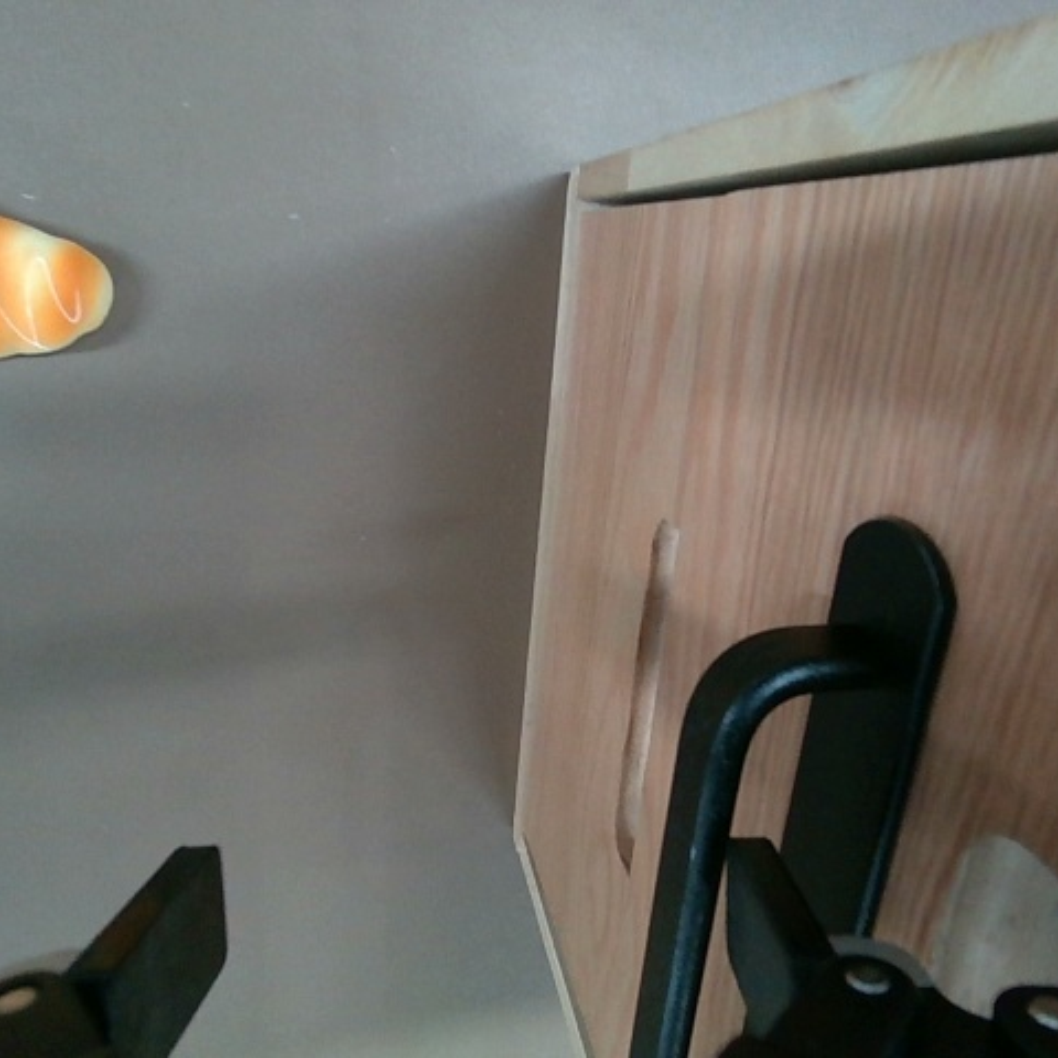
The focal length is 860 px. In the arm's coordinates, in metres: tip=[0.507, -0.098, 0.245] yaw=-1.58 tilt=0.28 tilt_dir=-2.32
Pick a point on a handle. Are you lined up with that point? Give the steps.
Handle: pixel (882, 644)
Spot straight below the gripper: (389, 475)
Error right in the picture ≈ 0.071 m
Error up in the picture ≈ 0.038 m (as if seen from straight overhead; perspective puts the point's pixel below the landing spot)
Picture right, in the arm's axes = (cos(yaw), sin(yaw)) = (cos(-1.58), sin(-1.58)) = (-0.009, -1.000)
Picture up, in the arm's axes = (-sin(yaw), cos(yaw)) = (1.000, -0.009)
Move = error right × picture right + error up × picture up = 0.071 × (-0.009, -1.000) + 0.038 × (1.000, -0.009) = (0.037, -0.071) m
Target = tip + move = (0.507, -0.098) + (0.037, -0.071) = (0.544, -0.169) m
Distance to move = √(0.037² + (-0.071)²) = 0.080 m
Lined up (within 0.02 m)? 0.080 ≥ 0.02, so no
